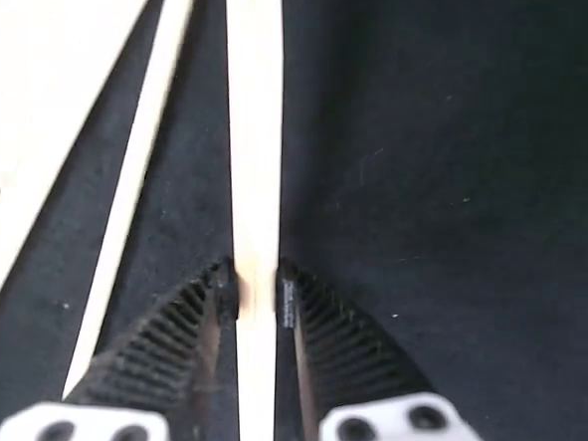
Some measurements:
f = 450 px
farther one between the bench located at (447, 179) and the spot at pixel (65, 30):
bench located at (447, 179)
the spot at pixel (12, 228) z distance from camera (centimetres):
13.8
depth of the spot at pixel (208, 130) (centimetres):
13.3
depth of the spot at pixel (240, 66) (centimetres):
12.4
